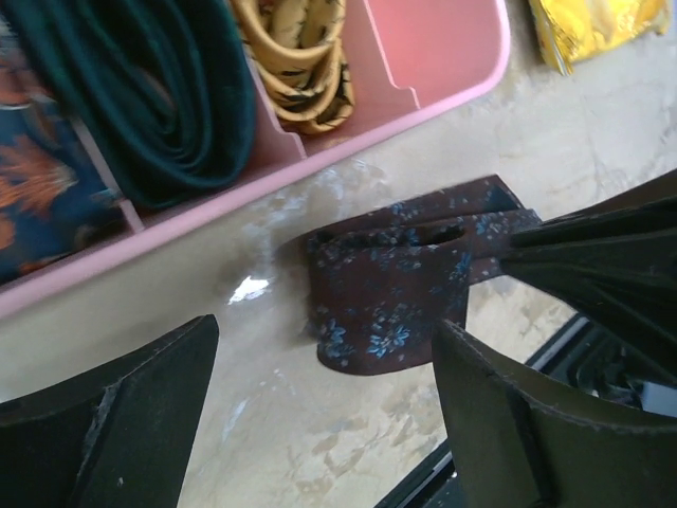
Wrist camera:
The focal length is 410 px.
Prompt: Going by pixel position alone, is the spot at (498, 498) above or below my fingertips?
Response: below

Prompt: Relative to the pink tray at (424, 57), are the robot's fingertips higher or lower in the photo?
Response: lower

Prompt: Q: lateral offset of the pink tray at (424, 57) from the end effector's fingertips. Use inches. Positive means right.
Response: 2.1

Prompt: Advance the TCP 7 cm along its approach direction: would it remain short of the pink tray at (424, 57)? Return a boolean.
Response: true

